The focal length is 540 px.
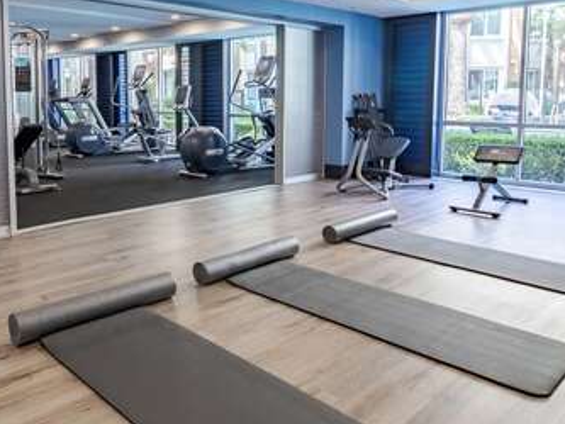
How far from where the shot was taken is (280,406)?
2.22m

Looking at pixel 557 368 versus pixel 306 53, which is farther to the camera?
pixel 306 53

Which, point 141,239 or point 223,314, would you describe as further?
point 141,239

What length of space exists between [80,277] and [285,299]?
142cm

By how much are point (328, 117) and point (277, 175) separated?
1216 mm

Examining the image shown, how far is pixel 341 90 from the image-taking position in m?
7.81

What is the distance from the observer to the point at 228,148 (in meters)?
8.52

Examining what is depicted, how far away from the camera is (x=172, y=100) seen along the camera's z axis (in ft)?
39.7

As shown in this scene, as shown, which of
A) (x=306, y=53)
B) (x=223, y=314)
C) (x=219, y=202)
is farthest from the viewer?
(x=306, y=53)

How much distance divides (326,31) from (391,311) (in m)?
5.58

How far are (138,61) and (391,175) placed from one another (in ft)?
26.7

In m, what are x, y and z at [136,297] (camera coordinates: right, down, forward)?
(-0.84, 0.48, 3.04)

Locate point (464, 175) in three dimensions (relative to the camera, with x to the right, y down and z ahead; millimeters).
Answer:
(2504, -547, 8006)

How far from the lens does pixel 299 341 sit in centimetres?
283

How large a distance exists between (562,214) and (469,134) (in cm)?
249

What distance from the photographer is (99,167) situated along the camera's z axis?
29.6 feet

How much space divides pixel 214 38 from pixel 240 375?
29.8 ft

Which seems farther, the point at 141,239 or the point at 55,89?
the point at 55,89

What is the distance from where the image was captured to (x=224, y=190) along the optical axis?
23.3ft

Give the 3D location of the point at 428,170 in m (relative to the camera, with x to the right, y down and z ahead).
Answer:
(2.13, -0.65, 8.43)

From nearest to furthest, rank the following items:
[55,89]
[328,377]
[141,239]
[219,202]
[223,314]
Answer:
[328,377] → [223,314] → [141,239] → [219,202] → [55,89]

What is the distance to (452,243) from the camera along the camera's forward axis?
476 centimetres

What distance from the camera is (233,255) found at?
373 cm
